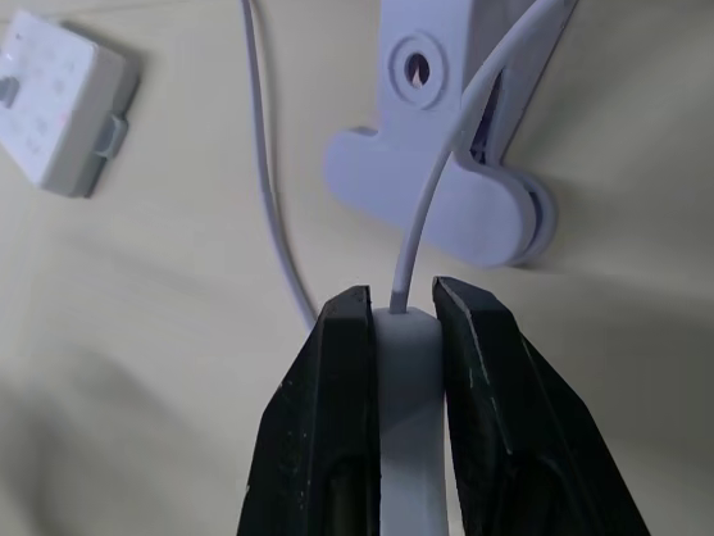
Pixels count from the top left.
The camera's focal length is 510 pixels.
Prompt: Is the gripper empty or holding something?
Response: Holding something

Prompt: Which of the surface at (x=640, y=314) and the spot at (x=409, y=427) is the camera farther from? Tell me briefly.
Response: Looks like the surface at (x=640, y=314).

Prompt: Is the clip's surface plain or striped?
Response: Plain

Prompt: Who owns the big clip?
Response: The photo can't show who owns it.

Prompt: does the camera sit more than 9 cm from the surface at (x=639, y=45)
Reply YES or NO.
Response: YES

